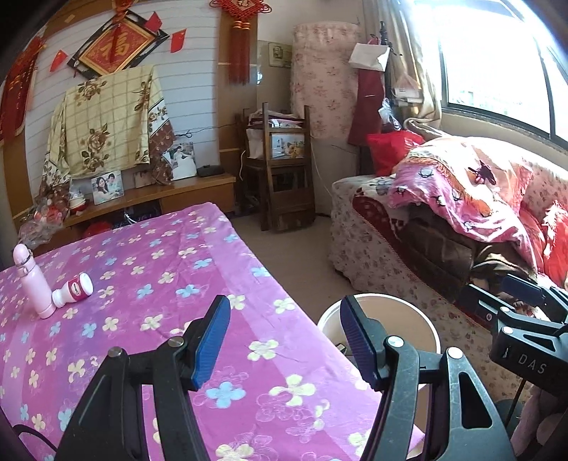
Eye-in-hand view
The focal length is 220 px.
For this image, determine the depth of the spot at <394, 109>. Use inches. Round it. Maybe 46 inches.
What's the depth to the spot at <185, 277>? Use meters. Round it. Roughly 0.40 meters from the viewpoint.
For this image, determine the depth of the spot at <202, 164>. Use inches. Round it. About 63 inches.
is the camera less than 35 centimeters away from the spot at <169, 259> no
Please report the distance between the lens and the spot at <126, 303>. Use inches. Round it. Somewhere near 13 inches.
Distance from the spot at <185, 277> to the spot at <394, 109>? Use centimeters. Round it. Straight line: 158 centimeters.
